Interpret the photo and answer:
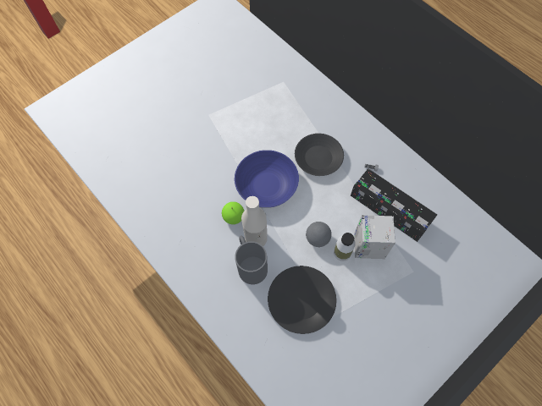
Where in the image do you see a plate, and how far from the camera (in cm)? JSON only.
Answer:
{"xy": [301, 299], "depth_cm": 121.1}

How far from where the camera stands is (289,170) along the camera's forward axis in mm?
1343

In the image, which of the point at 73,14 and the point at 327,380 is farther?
the point at 73,14

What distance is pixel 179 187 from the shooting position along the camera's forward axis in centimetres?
135.0

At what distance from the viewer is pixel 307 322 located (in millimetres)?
1182

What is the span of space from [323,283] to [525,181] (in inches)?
24.63

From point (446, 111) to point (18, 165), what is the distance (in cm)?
185.6

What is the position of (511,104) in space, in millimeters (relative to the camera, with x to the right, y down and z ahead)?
(591, -242, 1183)

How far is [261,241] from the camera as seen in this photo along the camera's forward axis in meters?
1.233

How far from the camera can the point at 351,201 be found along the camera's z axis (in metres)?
1.326

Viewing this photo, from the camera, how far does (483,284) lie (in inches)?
48.30

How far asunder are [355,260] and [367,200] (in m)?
0.166

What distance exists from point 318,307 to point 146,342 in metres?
0.944

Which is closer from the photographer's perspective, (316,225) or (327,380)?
(327,380)

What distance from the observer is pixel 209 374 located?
1.822 metres

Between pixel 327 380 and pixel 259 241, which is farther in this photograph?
pixel 259 241

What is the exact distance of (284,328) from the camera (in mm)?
1171

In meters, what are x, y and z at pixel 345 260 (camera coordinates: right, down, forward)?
(0.195, 0.148, 1.251)
